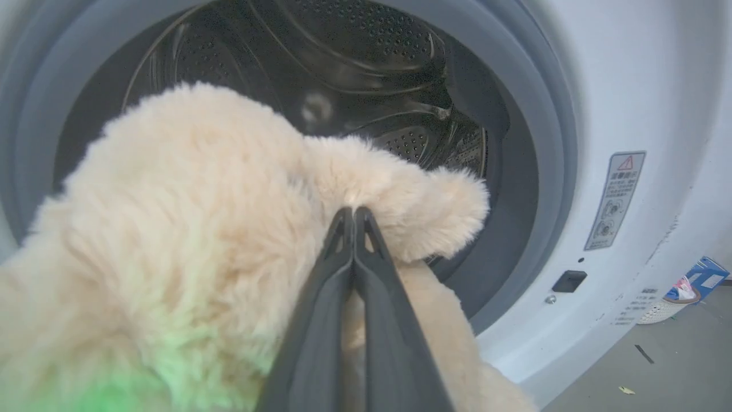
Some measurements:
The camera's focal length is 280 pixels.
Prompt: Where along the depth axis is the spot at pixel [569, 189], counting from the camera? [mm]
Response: 179 millimetres

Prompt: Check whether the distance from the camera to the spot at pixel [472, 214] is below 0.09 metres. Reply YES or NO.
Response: NO

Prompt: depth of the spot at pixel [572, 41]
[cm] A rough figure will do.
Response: 14 centimetres

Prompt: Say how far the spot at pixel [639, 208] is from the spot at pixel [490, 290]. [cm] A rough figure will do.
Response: 12 centimetres

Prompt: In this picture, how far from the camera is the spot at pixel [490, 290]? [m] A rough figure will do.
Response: 0.23 metres

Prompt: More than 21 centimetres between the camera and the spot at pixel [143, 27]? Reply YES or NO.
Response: NO

